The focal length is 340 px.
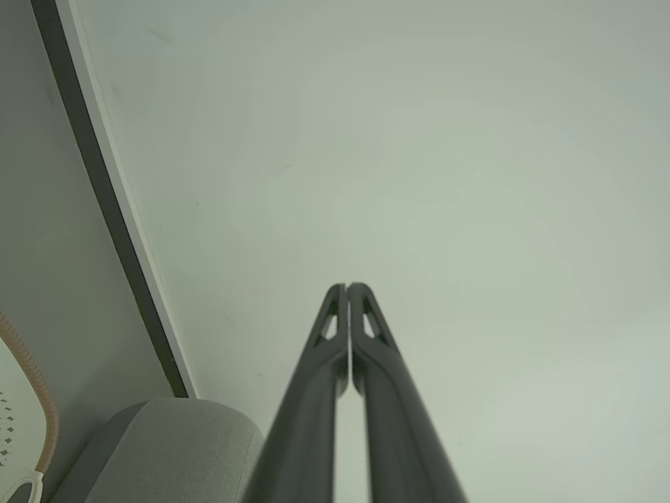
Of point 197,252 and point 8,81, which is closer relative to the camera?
point 8,81

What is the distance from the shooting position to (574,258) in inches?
27.44

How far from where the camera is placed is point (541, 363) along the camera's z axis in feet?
2.740

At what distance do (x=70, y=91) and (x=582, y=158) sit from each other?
35.66 inches

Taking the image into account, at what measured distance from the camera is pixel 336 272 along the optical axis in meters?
0.738

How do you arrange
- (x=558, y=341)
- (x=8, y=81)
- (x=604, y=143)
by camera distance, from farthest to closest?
1. (x=558, y=341)
2. (x=604, y=143)
3. (x=8, y=81)

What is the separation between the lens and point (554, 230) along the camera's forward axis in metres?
0.672

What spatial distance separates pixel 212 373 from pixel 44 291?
46.7 cm

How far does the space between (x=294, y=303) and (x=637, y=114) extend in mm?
741

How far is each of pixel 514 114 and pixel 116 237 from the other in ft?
2.636

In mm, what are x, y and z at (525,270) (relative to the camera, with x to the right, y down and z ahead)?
(409, 39, 716)

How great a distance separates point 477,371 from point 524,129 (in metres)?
0.590

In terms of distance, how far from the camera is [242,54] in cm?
55.1

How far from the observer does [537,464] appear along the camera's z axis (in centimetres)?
105.2

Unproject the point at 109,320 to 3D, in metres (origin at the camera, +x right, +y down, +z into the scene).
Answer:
(-0.476, 0.146, 0.714)

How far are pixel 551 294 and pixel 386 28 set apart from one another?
632 millimetres

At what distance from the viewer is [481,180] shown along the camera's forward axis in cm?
63.3

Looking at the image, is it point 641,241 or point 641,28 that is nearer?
point 641,28

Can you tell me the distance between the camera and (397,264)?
2.375ft

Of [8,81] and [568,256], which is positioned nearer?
[8,81]

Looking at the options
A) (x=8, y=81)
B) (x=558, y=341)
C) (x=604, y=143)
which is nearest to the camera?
(x=8, y=81)

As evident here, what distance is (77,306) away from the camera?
2.069 ft

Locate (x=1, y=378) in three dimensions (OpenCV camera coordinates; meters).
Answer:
(-0.383, 0.146, 0.373)
